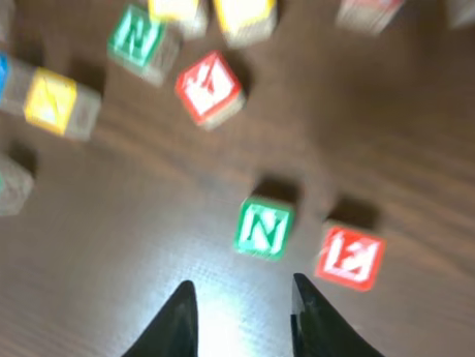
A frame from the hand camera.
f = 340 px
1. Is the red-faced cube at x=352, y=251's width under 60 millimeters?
Yes
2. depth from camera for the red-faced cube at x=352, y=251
Approx. 187 millimeters
